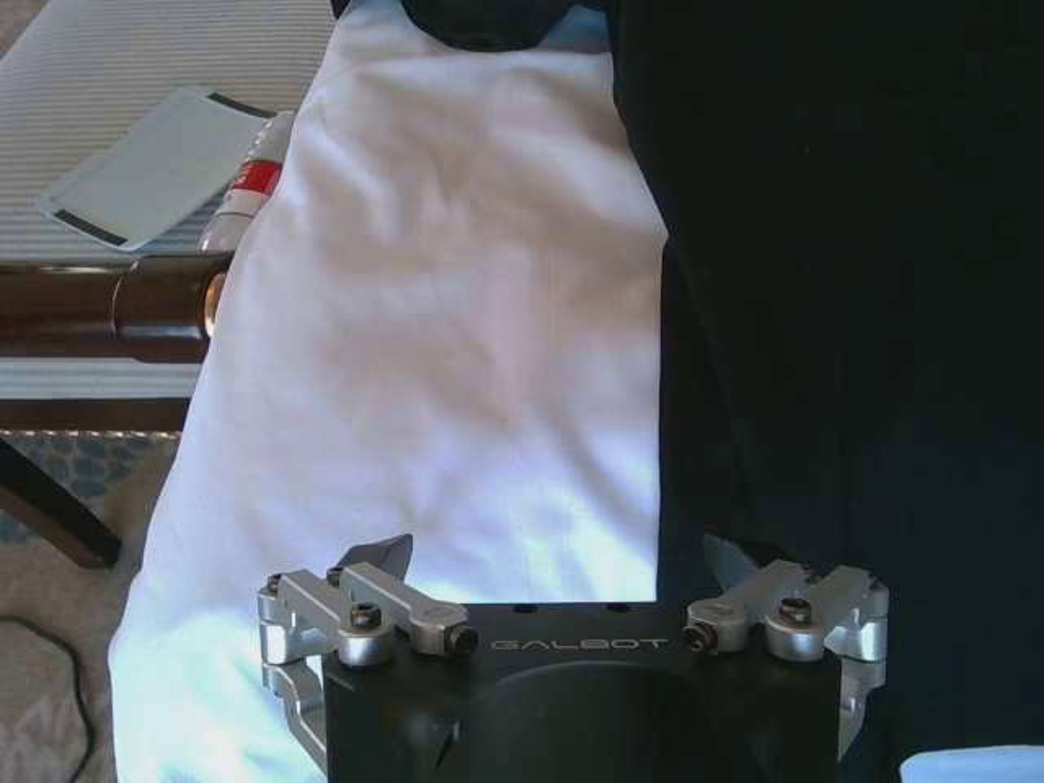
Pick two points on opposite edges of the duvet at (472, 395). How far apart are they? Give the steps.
True size ≈ 19.4 cm
Edge pixels: (196, 390), (658, 399)
Size in the image = sqrt((658 - 196)^2 + (399 - 390)^2) = 462 px
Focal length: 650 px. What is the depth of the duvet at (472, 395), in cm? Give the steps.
Depth = focal length * true size / size in the image = 650 * 19.4 / 462 = 27.3 cm
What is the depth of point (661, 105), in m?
0.294
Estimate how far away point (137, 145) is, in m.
0.584
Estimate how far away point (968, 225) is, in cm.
25.6
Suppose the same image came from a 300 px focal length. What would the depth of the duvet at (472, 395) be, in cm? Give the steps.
Depth = focal length * true size / size in the image = 300 * 19.4 / 462 = 12.6 cm
